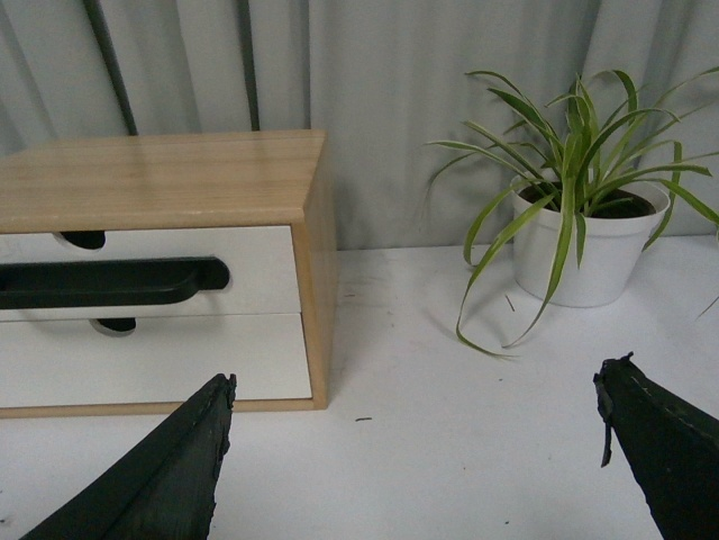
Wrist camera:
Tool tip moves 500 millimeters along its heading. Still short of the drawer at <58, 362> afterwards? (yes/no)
No
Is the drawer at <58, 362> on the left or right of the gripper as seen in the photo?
Looks like left.
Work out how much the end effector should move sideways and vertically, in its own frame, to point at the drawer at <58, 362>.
It's 282 millimeters left and 200 millimeters down in the gripper's frame.
